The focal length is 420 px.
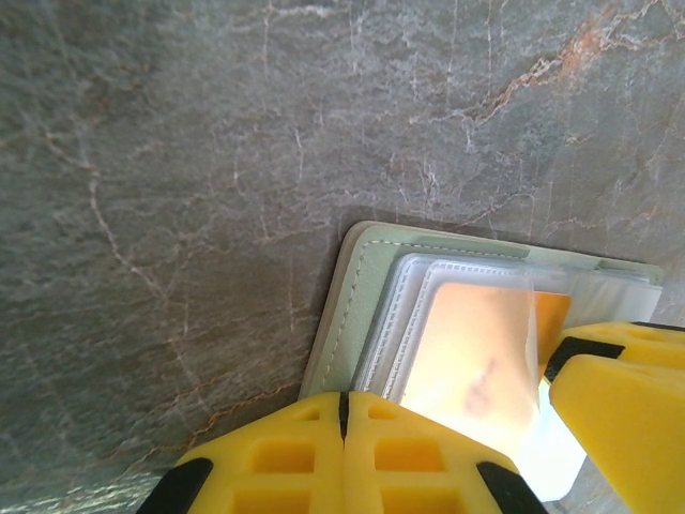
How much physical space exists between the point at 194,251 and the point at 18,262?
0.073ft

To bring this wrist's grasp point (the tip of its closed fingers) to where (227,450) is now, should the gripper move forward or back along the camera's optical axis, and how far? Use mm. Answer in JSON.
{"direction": "back", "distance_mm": 27}

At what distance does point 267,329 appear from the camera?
0.078 metres

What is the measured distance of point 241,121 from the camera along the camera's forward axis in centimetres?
6.2

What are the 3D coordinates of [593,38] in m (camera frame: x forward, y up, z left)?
(0.098, 0.052, -0.060)

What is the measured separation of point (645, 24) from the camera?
107 mm

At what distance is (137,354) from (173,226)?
0.022 meters

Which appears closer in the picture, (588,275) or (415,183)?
(415,183)

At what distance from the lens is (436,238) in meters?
0.091

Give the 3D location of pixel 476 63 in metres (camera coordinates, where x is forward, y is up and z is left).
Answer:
(0.082, 0.038, -0.027)

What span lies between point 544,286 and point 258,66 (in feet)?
0.329

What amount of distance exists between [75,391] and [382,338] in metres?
0.057

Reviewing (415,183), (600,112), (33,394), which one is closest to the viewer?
(33,394)

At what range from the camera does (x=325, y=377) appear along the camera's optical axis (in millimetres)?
89

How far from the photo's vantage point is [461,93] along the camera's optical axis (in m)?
0.083

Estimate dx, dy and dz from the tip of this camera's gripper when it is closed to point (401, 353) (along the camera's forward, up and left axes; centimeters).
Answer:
(0.3, 1.3, -1.4)

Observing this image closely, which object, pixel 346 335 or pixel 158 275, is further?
pixel 346 335

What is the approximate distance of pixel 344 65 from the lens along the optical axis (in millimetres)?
67

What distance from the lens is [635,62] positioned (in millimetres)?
111

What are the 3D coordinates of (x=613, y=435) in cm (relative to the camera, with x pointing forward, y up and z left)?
(9.4, -4.0, -6.2)

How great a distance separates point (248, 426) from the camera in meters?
0.074

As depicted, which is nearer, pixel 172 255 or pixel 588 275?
pixel 172 255

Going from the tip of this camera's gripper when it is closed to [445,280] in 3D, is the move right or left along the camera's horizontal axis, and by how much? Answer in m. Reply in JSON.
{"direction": "right", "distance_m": 0.024}

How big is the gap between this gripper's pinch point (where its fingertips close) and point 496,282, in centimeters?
5.0

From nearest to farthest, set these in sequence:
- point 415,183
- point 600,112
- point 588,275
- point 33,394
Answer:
point 33,394
point 415,183
point 600,112
point 588,275

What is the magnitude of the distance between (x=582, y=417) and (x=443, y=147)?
0.240ft

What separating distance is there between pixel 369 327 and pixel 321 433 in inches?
1.00
